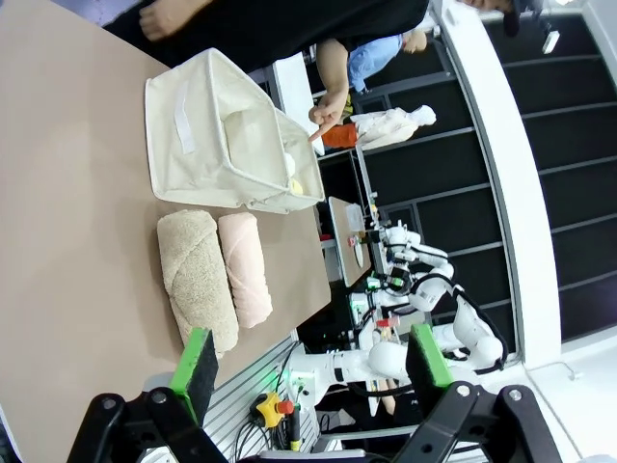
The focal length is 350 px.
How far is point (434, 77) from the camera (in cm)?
387.8
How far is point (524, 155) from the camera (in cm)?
349.9
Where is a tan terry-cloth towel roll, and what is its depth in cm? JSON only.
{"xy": [191, 259], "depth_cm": 46.1}
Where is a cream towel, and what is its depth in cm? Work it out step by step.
Pixel: (238, 233)
Edge pixels: (235, 215), (255, 324)
Apparent size = √((255 - 235)² + (324 - 215)²) = 111 px
Actual size ≈ 20.6 cm
Distance from the camera = focal length × actual size / apparent size = 350 × 20.6 / 111 = 65.0 cm
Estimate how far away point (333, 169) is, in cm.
438.4
